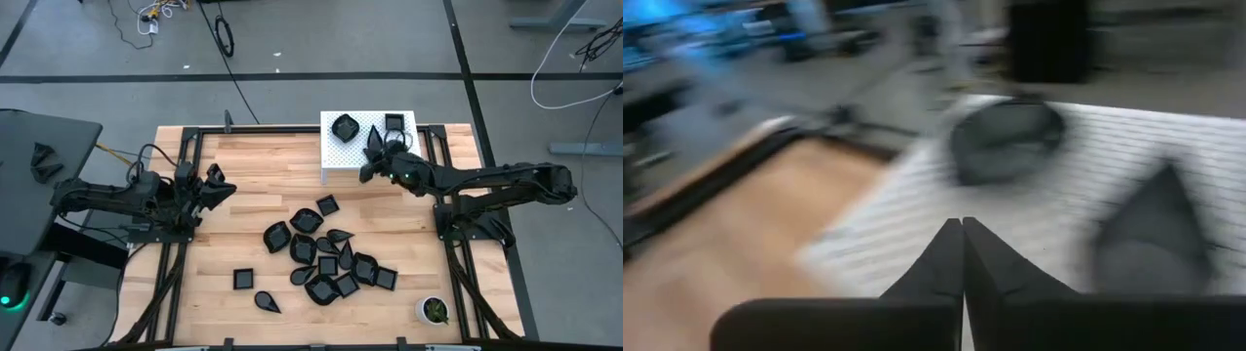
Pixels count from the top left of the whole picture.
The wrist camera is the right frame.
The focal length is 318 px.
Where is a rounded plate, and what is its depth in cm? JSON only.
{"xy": [1006, 142], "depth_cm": 20.6}
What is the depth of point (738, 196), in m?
0.54
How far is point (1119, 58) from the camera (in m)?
2.28
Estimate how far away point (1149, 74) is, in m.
2.04
